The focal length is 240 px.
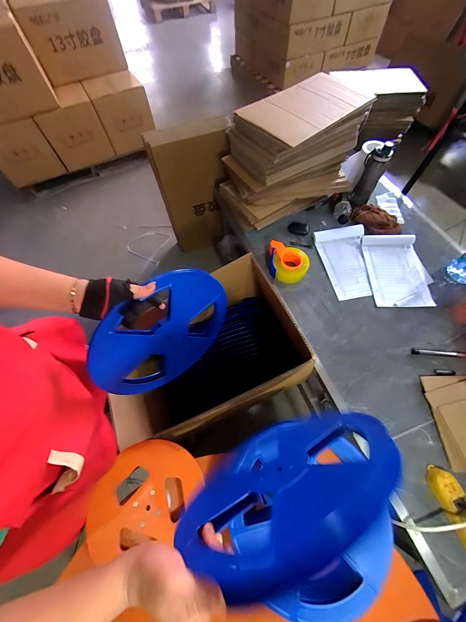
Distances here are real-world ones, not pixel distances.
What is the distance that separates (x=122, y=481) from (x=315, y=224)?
44.38 inches

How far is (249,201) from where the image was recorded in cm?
97.2

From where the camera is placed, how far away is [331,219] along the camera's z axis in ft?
3.43

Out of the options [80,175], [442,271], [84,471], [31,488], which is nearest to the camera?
[31,488]

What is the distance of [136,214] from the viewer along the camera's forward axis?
202.2 cm

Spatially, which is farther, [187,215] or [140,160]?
[140,160]

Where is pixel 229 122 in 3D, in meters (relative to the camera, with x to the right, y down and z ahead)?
(-0.014, -0.750, 0.945)

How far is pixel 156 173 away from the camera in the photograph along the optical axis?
42.51 inches

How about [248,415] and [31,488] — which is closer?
[31,488]

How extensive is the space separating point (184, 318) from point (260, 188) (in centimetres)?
60.9

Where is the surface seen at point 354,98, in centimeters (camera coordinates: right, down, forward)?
(39.9, -69.8, 77.8)

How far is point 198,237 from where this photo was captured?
134.1cm

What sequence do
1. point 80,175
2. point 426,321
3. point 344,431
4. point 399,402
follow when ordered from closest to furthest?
point 344,431 < point 399,402 < point 426,321 < point 80,175

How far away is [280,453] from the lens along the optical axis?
41.3cm

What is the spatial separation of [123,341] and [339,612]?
62.3 centimetres

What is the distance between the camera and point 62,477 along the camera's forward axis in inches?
14.66

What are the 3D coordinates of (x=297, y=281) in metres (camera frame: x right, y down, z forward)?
(0.244, -0.112, 0.901)

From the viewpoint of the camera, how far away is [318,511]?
27.6cm

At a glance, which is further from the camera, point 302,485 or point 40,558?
point 40,558

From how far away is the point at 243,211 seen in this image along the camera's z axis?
99.6 centimetres

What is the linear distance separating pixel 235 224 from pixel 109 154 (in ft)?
4.34

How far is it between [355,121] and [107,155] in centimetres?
163.5

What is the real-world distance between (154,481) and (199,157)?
1.21m
